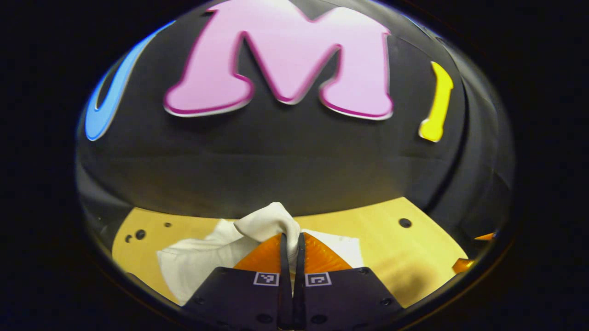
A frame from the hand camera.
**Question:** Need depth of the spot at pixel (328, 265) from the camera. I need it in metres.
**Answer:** The camera is 0.077 m from the spot at pixel (328, 265).

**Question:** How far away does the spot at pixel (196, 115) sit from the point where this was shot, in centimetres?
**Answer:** It's roughly 13.5 cm from the lens.

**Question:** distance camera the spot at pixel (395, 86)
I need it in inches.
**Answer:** Depth: 6.1 in.

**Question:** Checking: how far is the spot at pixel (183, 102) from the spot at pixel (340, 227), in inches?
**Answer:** They're about 17.2 in apart.

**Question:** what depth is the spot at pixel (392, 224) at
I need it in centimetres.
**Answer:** Looks like 34.6 cm.

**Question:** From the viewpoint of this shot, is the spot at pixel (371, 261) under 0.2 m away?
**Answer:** No.

